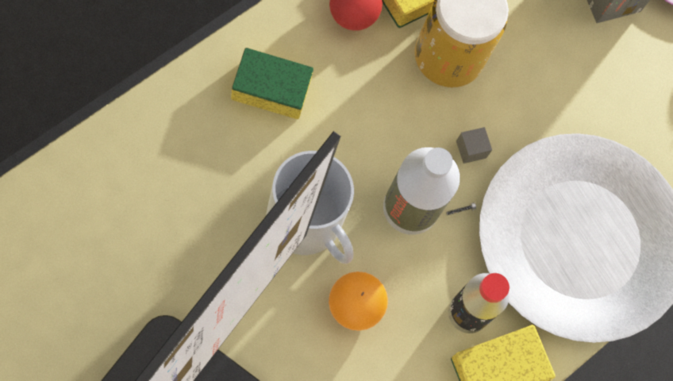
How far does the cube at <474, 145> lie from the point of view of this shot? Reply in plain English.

From where the picture was taken, the cube at <474, 145> is about 1.46 meters away.

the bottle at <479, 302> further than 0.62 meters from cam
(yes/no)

yes

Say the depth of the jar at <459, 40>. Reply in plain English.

The jar at <459, 40> has a depth from the camera of 1.39 meters.

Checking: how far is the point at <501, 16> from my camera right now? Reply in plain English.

Along the camera's viewing axis, the point at <501, 16> is 1.39 meters out.

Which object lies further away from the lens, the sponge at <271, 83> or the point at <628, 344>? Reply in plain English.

Checking the sponge at <271, 83> against the point at <628, 344>, the farther from the camera turns out to be the point at <628, 344>.

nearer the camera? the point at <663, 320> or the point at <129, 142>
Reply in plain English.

Of the two, the point at <663, 320> and the point at <129, 142>, the one nearest the camera is the point at <129, 142>.

